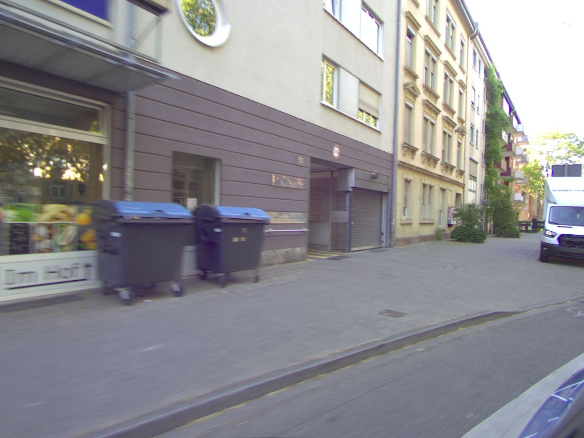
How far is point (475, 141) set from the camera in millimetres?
28257

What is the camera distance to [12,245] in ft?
15.8

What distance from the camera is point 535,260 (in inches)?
503

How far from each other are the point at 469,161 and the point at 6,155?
27268mm

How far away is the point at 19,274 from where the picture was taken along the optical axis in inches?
192

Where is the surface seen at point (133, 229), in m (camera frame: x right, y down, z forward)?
(-2.23, 0.14, 4.99)

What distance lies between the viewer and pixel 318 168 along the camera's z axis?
45.8 feet

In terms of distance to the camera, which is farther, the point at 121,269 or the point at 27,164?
the point at 27,164

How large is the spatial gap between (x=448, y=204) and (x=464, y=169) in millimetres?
3990

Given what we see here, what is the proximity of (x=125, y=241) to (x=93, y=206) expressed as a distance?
3.14 ft

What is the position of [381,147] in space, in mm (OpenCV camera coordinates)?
(3556, -2747, 14588)

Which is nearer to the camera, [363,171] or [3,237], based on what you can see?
[3,237]

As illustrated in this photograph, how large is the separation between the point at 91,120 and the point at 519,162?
190 ft

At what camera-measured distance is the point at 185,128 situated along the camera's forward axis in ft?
22.9

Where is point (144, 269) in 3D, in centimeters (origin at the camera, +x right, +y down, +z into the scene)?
(-214, 71, 515)

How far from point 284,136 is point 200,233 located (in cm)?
393

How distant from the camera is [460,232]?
68.3 ft

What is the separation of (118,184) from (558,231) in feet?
45.6

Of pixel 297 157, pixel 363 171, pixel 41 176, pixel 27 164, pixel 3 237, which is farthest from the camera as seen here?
pixel 363 171

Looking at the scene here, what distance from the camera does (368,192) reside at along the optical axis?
15900mm

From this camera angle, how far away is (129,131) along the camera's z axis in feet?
19.4

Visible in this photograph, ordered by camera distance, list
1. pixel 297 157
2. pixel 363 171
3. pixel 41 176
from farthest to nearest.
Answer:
pixel 363 171 → pixel 297 157 → pixel 41 176
